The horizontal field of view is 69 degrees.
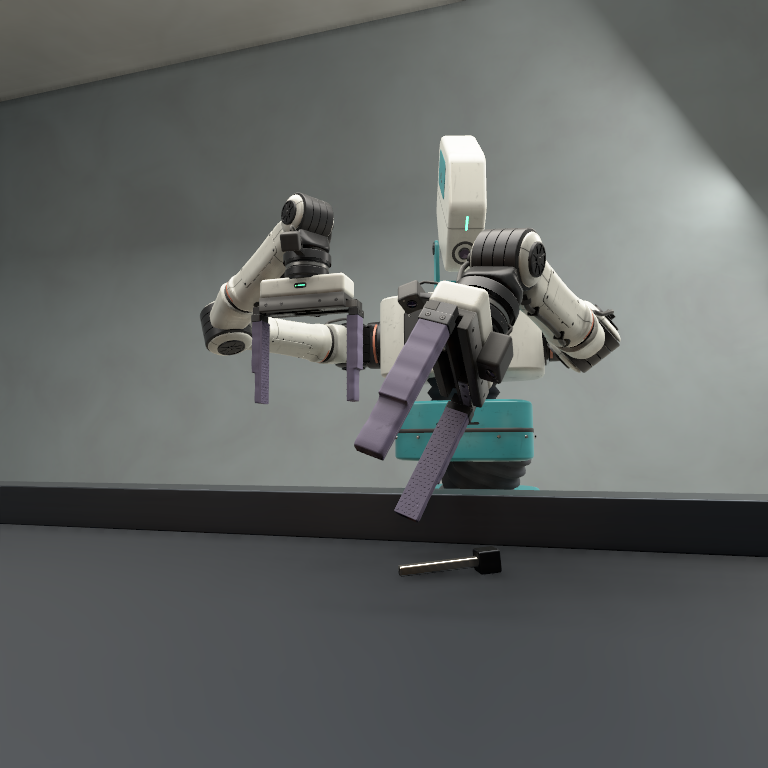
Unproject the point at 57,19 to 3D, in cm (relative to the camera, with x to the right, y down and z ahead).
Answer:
(-131.2, -146.5, 224.7)

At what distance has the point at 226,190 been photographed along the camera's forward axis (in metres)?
2.373

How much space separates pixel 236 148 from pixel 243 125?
10.3 centimetres

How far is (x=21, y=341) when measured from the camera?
2.597 metres

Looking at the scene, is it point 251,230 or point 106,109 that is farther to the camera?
point 106,109

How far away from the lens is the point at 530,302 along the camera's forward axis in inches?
23.49

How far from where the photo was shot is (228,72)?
7.970 ft

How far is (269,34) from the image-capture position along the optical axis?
7.664ft

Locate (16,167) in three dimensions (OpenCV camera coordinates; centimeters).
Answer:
(-178.3, -105.0, 271.2)

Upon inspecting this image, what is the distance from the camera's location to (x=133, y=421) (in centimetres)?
238.7

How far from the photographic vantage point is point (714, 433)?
1.785 meters

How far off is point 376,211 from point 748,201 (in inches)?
50.04

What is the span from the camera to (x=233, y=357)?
89.99 inches

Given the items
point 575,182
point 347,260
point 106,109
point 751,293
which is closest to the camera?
point 751,293

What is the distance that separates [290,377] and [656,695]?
2041 millimetres

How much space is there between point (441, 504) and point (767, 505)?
0.965 ft

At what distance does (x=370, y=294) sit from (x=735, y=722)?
200.7cm

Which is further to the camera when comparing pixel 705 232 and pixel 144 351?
pixel 144 351

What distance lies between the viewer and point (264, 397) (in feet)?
2.651

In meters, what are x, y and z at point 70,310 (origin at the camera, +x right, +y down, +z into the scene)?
(-1.423, -0.334, 2.537)

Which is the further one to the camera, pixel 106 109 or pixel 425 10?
pixel 106 109

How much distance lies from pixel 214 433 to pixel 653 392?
5.402ft

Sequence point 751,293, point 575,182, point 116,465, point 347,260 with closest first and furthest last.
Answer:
point 751,293 < point 575,182 < point 347,260 < point 116,465
